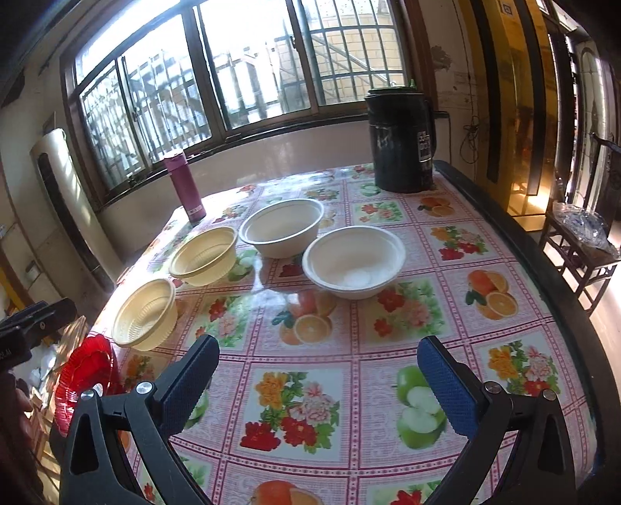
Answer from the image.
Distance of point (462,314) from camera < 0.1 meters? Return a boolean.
False

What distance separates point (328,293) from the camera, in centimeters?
The camera is 32.4 centimeters from point (328,293).

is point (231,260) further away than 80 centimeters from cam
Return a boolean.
False

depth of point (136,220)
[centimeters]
151.1 centimeters, roughly.

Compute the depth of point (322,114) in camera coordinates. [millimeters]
Depth: 1204 millimeters.

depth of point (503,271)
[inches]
10.8 inches.

